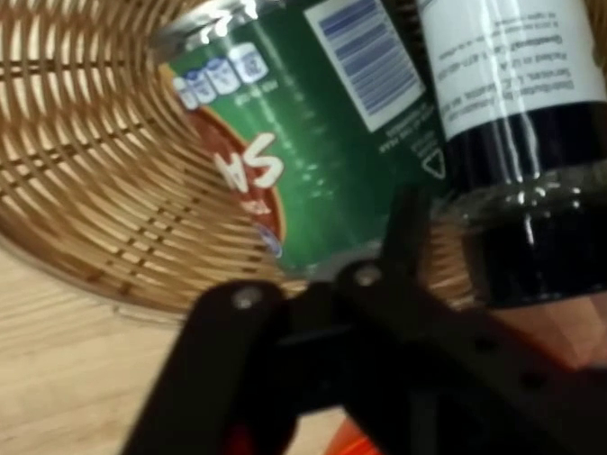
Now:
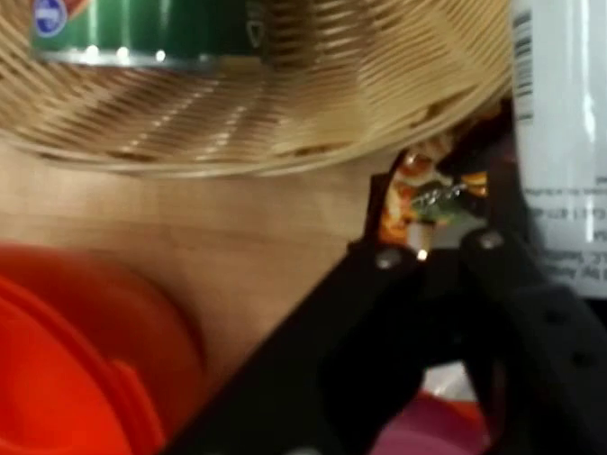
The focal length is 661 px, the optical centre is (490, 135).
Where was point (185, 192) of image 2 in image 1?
hidden
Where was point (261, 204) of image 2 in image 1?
hidden
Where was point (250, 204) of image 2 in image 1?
hidden
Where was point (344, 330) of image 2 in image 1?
on the gripper
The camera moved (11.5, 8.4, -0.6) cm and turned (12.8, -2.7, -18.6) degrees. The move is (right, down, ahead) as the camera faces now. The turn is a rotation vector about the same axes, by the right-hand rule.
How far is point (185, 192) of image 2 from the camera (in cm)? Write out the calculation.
Same point in image 1: hidden, so can't triangulate
Estimated depth ≈ 25.0 cm
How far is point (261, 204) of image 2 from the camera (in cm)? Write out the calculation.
Same point in image 1: hidden, so can't triangulate
Estimated depth ≈ 24.9 cm
